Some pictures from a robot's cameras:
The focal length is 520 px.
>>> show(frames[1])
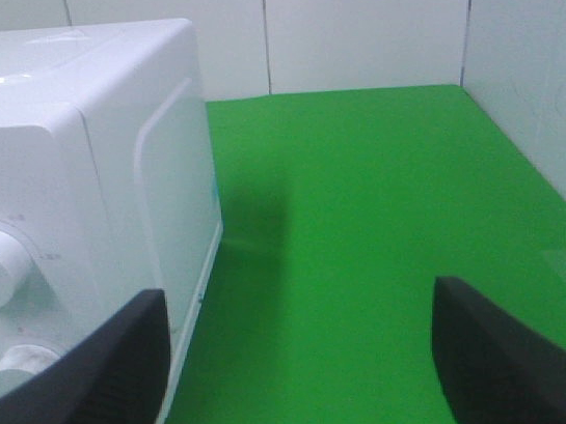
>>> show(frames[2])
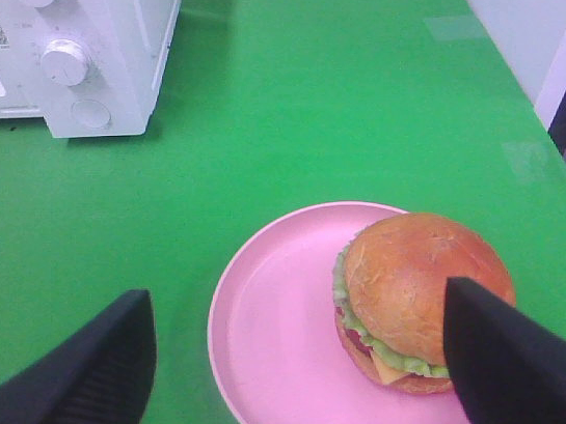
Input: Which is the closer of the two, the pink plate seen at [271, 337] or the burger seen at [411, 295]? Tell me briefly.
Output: It's the burger.
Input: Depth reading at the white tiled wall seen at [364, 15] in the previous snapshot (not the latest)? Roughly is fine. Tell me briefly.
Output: Close to 90 centimetres.
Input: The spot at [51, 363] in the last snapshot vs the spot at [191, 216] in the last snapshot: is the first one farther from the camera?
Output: No.
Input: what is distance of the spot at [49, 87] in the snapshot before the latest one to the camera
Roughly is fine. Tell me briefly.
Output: The spot at [49, 87] in the snapshot before the latest one sits about 28 centimetres away.
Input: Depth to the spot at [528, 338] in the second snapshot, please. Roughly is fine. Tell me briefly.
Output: I'd estimate 9 centimetres.
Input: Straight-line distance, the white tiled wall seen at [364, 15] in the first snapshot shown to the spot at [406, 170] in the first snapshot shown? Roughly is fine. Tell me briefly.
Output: About 35 centimetres apart.
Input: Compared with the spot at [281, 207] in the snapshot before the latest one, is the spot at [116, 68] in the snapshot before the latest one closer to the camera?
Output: Yes.
